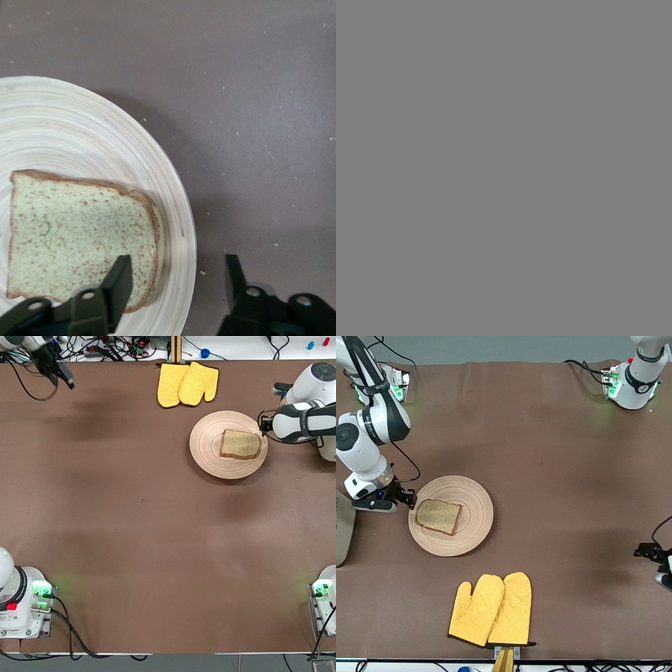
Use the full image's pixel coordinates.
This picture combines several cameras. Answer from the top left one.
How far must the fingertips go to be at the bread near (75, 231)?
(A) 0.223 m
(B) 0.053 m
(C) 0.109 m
C
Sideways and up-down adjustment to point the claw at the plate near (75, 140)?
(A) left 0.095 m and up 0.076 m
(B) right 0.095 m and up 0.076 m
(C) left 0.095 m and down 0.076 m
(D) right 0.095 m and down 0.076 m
A
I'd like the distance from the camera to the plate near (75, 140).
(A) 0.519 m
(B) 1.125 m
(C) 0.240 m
C
